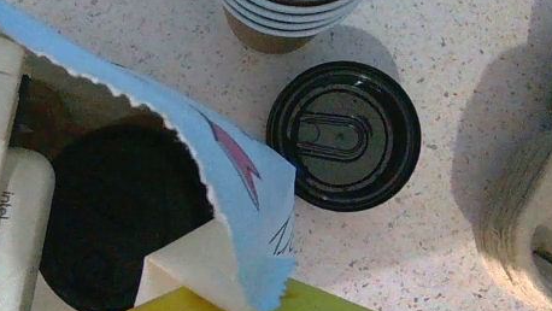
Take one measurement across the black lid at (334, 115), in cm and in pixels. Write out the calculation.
Real span ≈ 8.9 cm
Edges: (309, 69), (383, 201)
Apparent span = sqrt((383 - 309)^2 + (201 - 69)^2) = 151 px
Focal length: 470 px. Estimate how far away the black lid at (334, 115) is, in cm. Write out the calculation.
Distance from the camera = focal length * real span / apparent span = 470 * 8.9 / 151 = 27.7 cm
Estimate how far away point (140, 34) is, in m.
0.329
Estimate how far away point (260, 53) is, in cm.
32.9
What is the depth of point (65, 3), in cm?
33.0
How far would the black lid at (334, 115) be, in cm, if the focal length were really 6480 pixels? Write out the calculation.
Distance from the camera = focal length * real span / apparent span = 6480 * 8.9 / 151 = 381.9 cm
